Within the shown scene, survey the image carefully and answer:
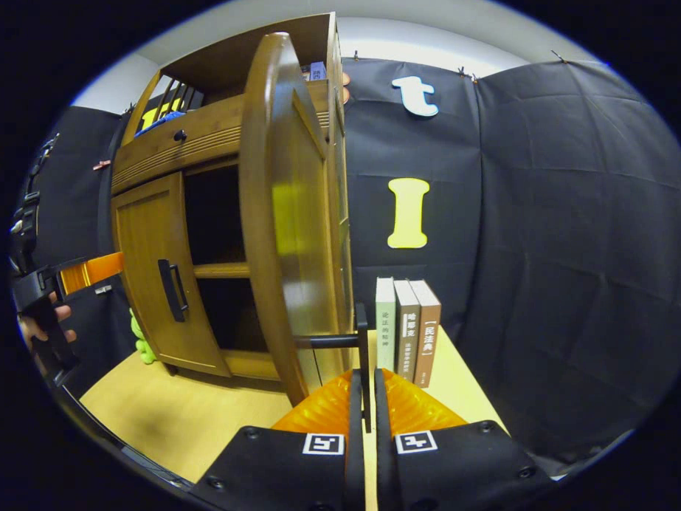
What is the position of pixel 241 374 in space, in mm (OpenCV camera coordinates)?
(-251, 324, 478)

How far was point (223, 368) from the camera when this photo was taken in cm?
45.1

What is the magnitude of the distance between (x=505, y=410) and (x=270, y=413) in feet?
3.327

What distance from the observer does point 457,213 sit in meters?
0.927

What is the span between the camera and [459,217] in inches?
36.70

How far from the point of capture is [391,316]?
1.591ft

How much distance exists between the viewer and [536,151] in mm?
566

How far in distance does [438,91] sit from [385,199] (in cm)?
69.5

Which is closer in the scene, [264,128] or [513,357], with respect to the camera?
[264,128]

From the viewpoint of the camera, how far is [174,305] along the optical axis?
37.8 centimetres

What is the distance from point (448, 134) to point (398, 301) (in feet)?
2.894

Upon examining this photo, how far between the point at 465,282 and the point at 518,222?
0.422 m

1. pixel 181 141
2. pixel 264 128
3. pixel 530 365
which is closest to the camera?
pixel 264 128

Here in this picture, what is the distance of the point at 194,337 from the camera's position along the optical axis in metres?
0.433

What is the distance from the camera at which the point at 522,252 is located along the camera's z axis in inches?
28.18

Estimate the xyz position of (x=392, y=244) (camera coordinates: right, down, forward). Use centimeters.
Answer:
(21.5, -5.4, 95.4)

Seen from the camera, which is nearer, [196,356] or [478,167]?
[196,356]
